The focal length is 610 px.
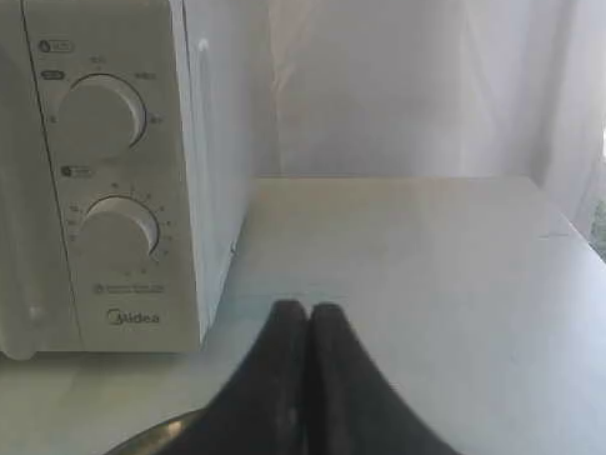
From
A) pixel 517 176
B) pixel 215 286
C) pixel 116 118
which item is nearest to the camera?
pixel 116 118

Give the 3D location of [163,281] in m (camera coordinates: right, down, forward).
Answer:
(-0.092, 0.036, 0.411)

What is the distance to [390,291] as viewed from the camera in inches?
21.12

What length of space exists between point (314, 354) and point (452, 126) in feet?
2.476

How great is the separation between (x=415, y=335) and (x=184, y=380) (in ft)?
0.571

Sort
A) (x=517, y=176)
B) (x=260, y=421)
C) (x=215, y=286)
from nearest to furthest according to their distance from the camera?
(x=260, y=421) < (x=215, y=286) < (x=517, y=176)

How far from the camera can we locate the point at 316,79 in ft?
2.578

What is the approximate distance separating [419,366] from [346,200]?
0.314 meters

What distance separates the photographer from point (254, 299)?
0.529m

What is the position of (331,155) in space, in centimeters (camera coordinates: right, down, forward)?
(3.9, -9.8, 83.2)

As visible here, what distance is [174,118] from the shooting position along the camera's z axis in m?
0.361

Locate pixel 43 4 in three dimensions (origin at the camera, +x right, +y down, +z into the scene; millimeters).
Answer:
(-141, -121, 330)

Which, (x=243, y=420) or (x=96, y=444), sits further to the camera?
(x=96, y=444)

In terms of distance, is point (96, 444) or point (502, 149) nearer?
point (96, 444)

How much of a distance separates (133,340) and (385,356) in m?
0.178

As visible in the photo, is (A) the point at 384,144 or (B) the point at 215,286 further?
(A) the point at 384,144

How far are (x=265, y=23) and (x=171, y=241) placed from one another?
447 millimetres

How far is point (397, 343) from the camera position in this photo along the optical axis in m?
0.469

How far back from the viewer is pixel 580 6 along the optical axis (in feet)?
2.367

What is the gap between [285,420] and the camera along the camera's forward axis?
7.9 cm

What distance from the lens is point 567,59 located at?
0.751m

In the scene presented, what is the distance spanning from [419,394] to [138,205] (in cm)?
22.0

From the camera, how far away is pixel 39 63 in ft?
1.133
